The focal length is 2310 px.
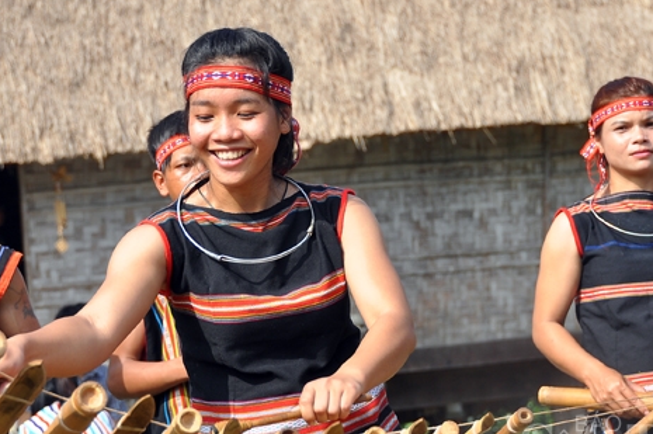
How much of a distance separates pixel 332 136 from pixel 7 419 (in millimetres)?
9552

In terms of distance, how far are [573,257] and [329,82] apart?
660 cm

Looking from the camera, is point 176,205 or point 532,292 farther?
point 532,292

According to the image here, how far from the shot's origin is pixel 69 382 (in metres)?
11.0

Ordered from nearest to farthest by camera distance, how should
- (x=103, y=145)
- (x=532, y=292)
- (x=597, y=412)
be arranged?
(x=597, y=412)
(x=103, y=145)
(x=532, y=292)

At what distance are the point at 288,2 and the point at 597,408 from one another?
8238mm

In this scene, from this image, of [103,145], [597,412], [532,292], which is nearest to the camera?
[597,412]

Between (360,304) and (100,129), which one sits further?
(100,129)

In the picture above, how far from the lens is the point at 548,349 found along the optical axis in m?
7.43

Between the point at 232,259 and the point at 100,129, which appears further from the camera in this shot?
the point at 100,129

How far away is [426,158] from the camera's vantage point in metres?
15.5

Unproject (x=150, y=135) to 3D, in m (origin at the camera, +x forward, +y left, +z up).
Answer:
(8.78, 0.67, 0.31)

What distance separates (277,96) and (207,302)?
1.75ft

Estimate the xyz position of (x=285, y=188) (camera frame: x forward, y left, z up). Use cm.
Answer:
(588, 10, 7)

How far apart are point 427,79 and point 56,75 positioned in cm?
232

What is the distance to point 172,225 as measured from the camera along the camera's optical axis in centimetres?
559

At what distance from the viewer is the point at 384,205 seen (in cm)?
1535

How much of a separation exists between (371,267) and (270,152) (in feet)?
1.22

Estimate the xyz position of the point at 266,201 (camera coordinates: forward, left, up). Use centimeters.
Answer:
(576, 15, 4)

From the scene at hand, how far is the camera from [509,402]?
18.7 metres

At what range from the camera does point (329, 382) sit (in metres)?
4.75

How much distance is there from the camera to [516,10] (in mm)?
15269

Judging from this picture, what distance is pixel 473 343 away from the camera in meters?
15.5
